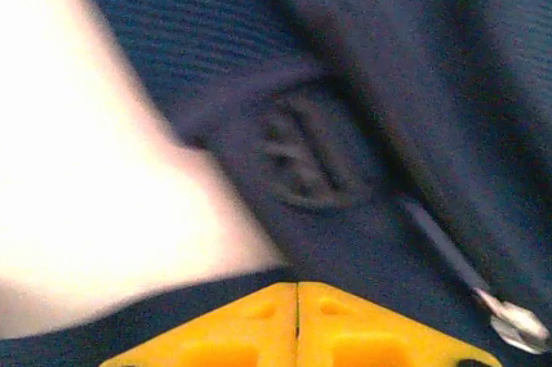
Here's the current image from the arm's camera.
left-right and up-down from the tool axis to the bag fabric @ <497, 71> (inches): right 1.8; up 1.3
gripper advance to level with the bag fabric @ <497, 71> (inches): 1.6
